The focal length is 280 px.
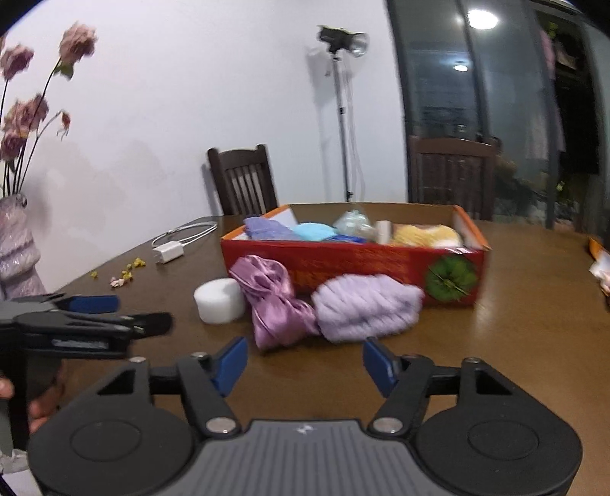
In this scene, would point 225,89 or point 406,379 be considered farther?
point 225,89

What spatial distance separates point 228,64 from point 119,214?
795mm

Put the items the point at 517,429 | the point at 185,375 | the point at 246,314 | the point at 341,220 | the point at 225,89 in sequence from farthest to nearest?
the point at 225,89 > the point at 341,220 > the point at 246,314 > the point at 185,375 > the point at 517,429

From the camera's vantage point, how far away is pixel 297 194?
1642mm

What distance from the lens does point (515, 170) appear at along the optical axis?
1523 mm

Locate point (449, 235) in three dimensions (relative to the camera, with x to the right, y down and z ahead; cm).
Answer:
(19.2, -5.4, 34.1)

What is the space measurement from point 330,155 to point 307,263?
71.01 inches

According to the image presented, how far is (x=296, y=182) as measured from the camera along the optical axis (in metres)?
1.62

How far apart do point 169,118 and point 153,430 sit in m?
0.96

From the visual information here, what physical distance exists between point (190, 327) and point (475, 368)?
0.30 m

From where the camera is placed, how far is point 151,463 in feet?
0.13

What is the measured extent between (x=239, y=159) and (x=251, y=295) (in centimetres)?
88.8

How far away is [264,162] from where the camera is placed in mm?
1198

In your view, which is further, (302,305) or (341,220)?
(341,220)

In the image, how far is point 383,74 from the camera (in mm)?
1520

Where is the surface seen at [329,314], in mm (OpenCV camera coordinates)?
(21, 33, 245)

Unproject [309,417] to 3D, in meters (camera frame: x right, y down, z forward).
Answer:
(0.002, 0.102, 0.185)

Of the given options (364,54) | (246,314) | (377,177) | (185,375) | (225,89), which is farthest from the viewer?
(377,177)

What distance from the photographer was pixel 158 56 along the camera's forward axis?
61.1 centimetres

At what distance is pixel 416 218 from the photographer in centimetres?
46.8

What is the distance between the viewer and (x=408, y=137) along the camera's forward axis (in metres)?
1.72

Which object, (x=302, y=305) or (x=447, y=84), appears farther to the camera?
(x=447, y=84)

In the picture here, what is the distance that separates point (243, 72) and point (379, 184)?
1215 mm
